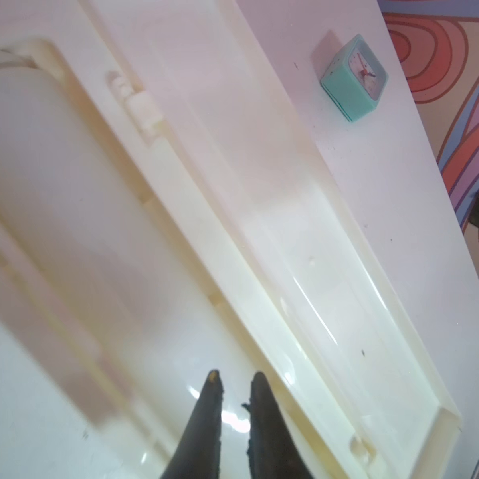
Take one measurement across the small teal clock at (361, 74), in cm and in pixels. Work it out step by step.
Actual span ~ 6.8 cm
Edge pixels: (331, 99), (379, 61)
Span in pixels = sqrt((379 - 331)**2 + (99 - 61)**2) = 61 px
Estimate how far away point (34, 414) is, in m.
0.146
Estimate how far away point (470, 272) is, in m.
0.399
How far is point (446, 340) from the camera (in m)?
0.347
